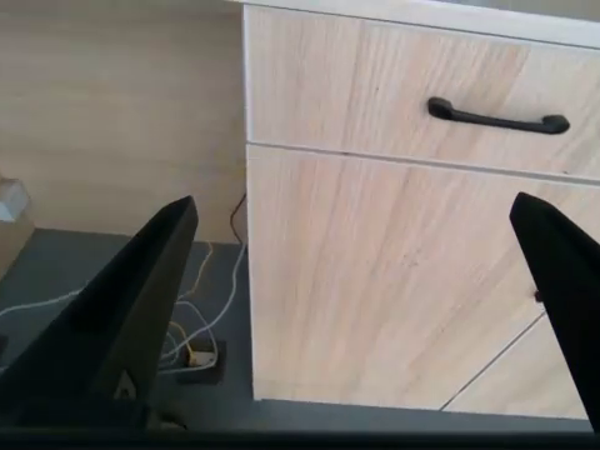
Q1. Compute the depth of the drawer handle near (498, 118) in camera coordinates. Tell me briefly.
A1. Close to 37.2 cm.

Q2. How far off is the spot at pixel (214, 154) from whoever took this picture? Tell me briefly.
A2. 110.5 cm, roughly.

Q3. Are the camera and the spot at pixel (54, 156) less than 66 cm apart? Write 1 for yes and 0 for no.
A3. 0

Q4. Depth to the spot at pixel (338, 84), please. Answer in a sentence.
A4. The depth is 35.8 cm.

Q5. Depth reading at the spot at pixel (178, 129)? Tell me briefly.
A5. 104.1 cm, roughly.

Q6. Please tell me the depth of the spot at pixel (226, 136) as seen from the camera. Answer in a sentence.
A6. I'd say 105.4 cm.

